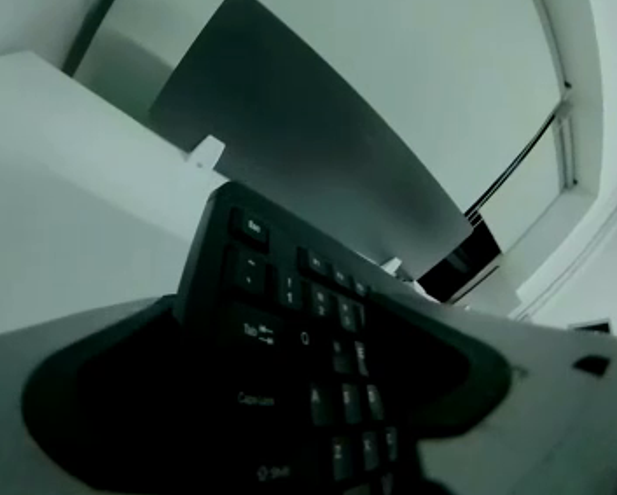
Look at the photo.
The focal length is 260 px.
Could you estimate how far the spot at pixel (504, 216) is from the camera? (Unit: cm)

121.3 centimetres

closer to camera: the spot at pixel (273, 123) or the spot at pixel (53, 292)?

The spot at pixel (53, 292)

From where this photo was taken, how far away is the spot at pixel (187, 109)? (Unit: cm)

31.6 centimetres

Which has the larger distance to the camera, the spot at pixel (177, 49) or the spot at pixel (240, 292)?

The spot at pixel (177, 49)

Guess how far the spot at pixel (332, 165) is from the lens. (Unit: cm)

44.4 centimetres

